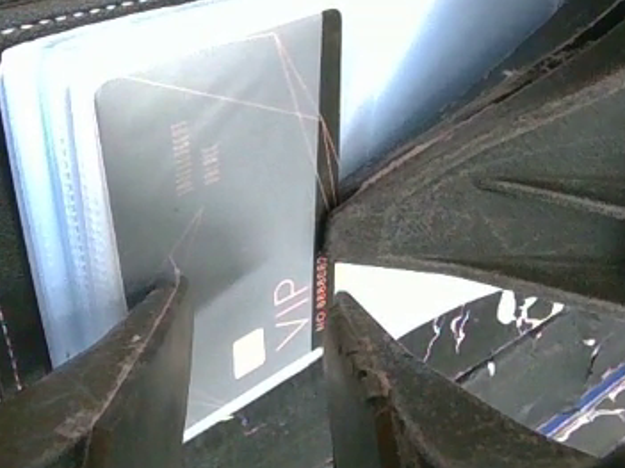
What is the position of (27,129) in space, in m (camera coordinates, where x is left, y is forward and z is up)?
(0.046, 0.120, 0.017)

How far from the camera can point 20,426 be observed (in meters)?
0.077

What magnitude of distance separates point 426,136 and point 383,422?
0.302 ft

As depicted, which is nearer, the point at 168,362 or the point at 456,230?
the point at 168,362

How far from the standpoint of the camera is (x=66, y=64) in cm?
11.8

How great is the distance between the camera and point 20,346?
0.141 m

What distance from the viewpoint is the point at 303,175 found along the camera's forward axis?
16.1 cm

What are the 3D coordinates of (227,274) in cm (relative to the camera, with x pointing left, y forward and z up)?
(1.8, 15.8, -0.8)

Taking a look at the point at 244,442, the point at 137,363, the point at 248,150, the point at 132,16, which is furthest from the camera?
the point at 244,442

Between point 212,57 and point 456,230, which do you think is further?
point 456,230

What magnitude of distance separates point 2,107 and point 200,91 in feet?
0.114

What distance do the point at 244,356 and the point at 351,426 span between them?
0.233 feet

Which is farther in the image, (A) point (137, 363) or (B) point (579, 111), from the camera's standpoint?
(B) point (579, 111)

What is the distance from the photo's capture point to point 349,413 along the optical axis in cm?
10.8

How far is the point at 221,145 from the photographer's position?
0.472ft

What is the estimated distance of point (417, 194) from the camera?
6.31 inches

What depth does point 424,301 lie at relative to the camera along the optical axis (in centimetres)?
22.7

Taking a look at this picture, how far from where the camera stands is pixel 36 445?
0.233 ft

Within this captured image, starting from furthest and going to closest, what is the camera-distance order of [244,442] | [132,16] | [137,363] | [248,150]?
[244,442] > [248,150] > [132,16] > [137,363]

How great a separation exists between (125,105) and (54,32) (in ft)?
0.054

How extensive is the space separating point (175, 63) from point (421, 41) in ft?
0.202

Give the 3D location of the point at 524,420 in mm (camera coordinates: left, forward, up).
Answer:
(-85, 320, -75)

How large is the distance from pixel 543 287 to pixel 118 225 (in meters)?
0.091
